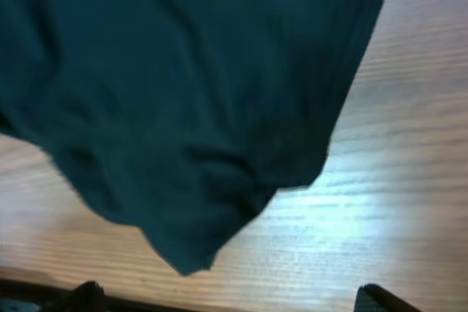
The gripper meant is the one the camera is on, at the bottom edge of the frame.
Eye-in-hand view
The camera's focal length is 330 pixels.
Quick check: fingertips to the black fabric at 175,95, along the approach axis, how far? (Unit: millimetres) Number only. 152
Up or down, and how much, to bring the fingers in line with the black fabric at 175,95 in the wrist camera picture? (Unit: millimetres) up: 32
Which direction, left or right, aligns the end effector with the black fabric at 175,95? left
